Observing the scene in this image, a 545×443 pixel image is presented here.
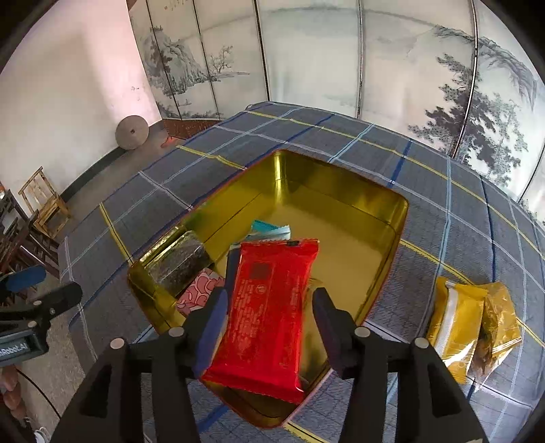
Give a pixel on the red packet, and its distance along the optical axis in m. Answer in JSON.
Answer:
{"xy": [269, 307], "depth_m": 0.124}

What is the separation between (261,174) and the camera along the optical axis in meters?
0.252

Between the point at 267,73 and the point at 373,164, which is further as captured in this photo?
the point at 267,73

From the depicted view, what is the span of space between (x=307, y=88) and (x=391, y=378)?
3.670 ft

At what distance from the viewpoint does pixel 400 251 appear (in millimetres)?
200

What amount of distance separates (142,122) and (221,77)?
1.748 metres

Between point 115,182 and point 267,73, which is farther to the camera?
point 115,182

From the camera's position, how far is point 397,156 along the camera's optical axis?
321mm

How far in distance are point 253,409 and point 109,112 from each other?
9.986 ft

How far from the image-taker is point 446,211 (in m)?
0.227

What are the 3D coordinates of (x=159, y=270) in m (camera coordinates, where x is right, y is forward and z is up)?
(-0.099, 0.170, -0.031)

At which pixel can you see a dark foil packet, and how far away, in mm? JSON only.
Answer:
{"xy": [181, 262], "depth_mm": 175}

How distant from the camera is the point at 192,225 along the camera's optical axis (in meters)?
0.203

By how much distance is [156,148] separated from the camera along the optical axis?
1.991m

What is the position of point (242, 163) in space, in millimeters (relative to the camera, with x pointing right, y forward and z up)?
(-43, 332, 120)

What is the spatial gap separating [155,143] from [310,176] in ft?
8.432

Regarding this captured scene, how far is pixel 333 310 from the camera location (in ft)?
0.296

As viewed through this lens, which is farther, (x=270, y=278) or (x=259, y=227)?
(x=259, y=227)

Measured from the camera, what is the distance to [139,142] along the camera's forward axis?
212.7cm
